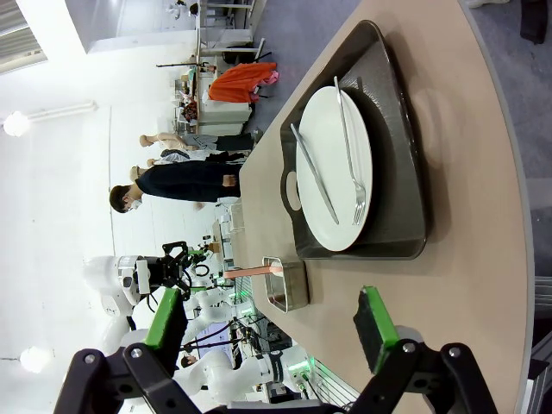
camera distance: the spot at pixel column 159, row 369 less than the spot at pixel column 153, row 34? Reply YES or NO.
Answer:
YES
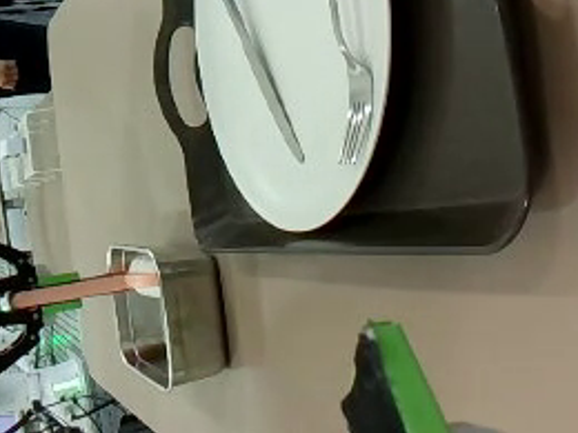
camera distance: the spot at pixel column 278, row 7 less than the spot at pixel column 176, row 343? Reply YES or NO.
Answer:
YES
